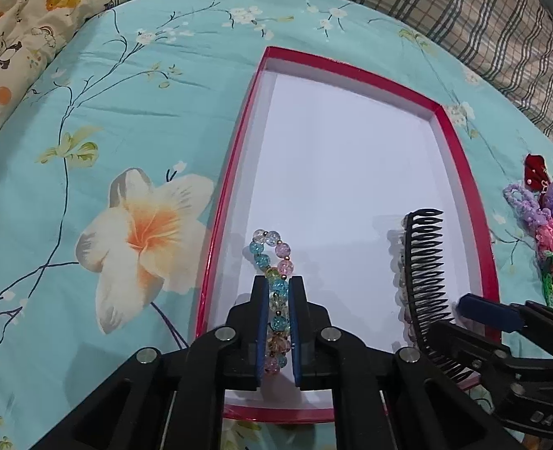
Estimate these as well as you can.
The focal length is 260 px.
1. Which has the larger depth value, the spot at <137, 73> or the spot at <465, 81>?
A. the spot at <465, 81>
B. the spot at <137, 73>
A. the spot at <465, 81>
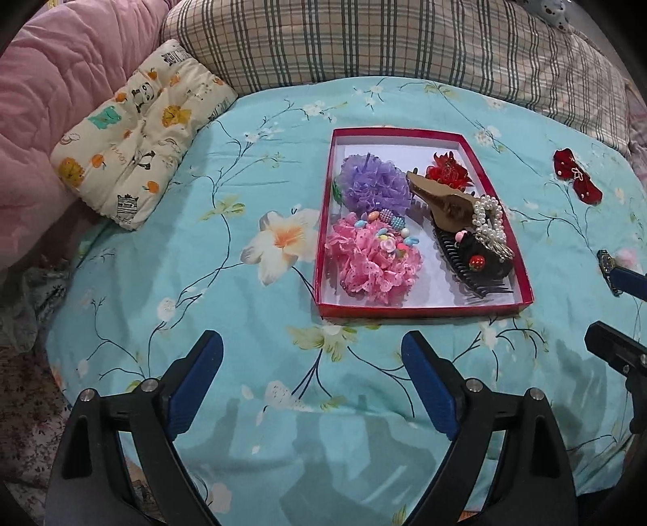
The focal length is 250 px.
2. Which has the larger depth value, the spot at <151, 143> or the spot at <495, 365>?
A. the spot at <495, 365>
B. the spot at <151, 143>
B. the spot at <151, 143>
